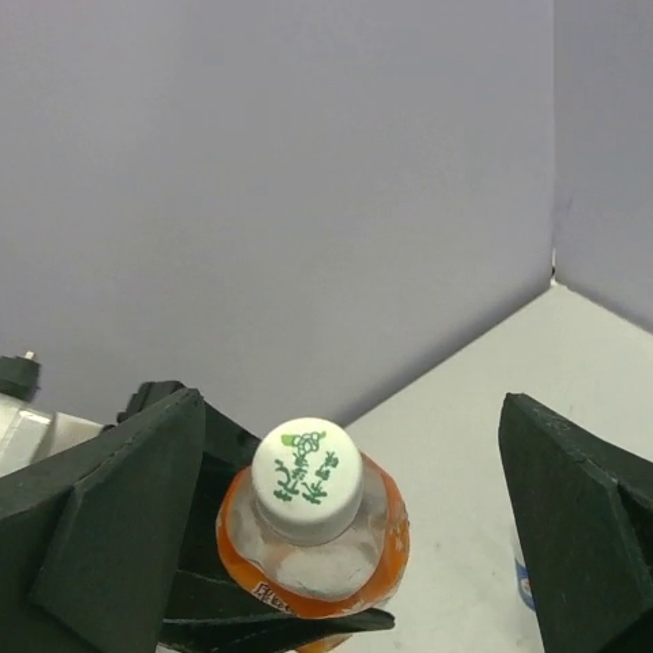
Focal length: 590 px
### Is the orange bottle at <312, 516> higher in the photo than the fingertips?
no

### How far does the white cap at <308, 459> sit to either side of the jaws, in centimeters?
1.1 cm to the left

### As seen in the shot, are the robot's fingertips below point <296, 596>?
no

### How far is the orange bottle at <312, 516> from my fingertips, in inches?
~1.3 in

